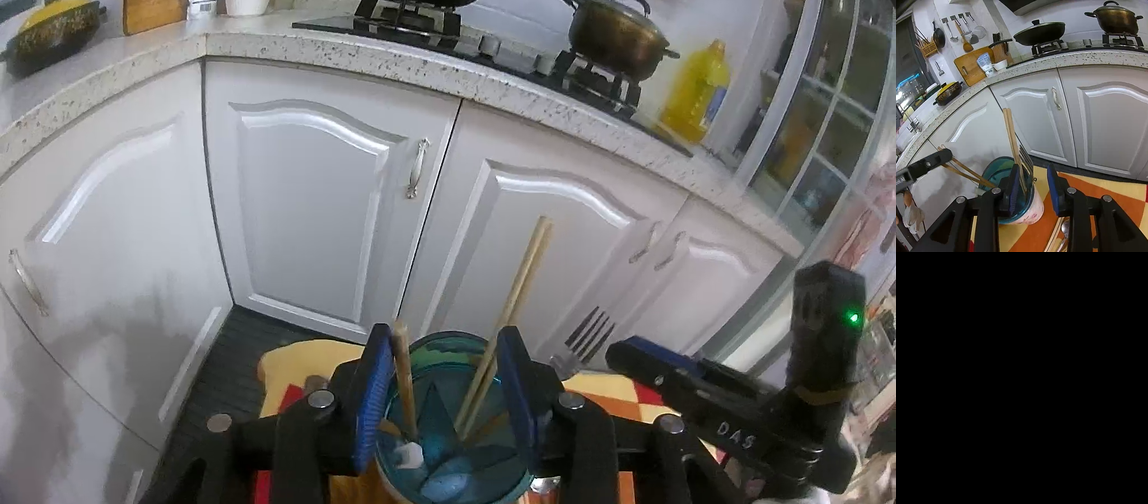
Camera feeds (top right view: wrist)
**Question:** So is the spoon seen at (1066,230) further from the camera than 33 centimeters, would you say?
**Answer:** no

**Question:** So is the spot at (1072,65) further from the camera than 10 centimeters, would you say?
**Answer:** yes

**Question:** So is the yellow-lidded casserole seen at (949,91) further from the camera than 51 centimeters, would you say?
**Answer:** yes

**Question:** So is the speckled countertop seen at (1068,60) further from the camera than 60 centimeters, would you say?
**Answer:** no

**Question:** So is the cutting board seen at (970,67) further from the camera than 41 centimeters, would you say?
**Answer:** yes

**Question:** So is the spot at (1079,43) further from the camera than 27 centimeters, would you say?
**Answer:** yes

